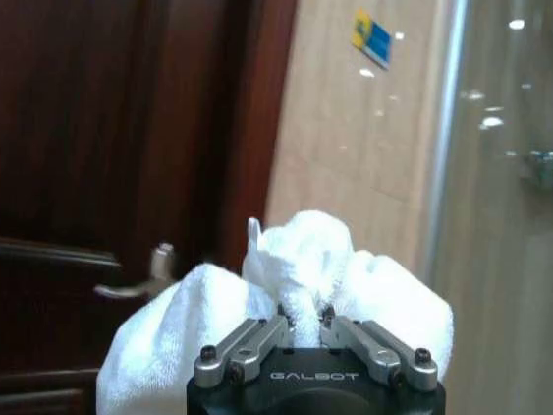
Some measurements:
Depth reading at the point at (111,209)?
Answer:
500 mm
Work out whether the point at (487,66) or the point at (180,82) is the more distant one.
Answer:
the point at (487,66)
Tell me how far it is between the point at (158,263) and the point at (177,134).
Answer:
164 mm
